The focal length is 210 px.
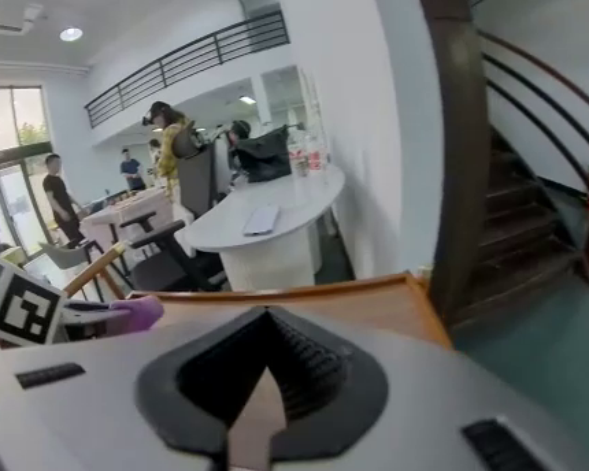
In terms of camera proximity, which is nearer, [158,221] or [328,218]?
[158,221]

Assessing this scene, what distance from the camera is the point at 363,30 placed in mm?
335

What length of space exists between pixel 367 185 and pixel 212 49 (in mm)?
4713

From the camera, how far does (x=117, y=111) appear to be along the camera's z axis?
3488 millimetres

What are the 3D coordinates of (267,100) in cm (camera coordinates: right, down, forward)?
(-48.9, -269.6, 358.7)

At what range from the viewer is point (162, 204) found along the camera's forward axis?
160.3 cm

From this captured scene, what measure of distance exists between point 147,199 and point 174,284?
107.7 cm

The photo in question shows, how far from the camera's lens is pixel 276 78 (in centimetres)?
372.2

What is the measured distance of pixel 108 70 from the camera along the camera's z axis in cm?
294.4

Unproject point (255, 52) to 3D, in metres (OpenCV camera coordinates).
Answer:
(-0.682, -3.561, 3.071)

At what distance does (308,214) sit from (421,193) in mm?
259

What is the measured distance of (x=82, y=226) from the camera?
132.9 cm

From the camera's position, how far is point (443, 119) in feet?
1.119

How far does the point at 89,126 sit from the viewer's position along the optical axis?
11.550 feet

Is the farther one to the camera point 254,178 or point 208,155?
point 254,178

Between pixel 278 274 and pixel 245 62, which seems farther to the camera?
pixel 245 62

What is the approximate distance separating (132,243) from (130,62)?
5.708 meters

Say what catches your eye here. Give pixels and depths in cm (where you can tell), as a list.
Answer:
- staircase (541, 200)
- cloth (126, 314): 22.2 cm
